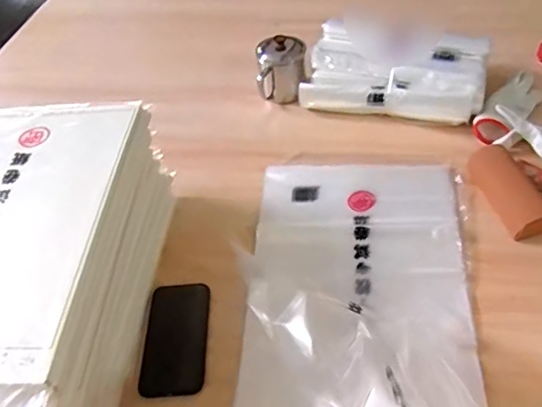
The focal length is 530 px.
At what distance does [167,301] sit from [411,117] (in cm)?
49.2

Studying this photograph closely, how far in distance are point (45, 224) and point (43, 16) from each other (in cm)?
88.8

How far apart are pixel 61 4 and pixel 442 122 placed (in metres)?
0.934

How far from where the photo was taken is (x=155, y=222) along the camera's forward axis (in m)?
0.766

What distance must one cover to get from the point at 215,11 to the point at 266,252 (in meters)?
0.666

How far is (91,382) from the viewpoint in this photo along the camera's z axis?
22.03 inches

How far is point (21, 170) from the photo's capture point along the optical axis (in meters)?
0.649

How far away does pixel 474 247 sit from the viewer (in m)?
0.724

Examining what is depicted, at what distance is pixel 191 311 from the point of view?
70.6 centimetres

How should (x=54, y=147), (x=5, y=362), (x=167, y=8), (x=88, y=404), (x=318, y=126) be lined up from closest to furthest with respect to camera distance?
(x=5, y=362) < (x=88, y=404) < (x=54, y=147) < (x=318, y=126) < (x=167, y=8)

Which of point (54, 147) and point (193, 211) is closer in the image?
point (54, 147)

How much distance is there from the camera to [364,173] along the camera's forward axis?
2.760 ft

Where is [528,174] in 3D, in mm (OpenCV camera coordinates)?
(381, -42, 770)

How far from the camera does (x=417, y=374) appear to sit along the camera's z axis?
18.22 inches

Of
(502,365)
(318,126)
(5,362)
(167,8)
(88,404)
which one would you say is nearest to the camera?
(5,362)

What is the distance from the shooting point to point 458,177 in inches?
31.82

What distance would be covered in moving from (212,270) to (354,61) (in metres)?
0.439

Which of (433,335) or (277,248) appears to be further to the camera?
(277,248)

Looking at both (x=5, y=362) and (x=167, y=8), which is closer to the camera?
(x=5, y=362)

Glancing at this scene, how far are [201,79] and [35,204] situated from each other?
49.8cm

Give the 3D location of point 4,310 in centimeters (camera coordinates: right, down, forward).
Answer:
(-25.3, 10.1, 51.9)

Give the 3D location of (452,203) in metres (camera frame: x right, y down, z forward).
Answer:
(0.268, -0.001, 0.774)

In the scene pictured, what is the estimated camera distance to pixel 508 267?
2.303 ft
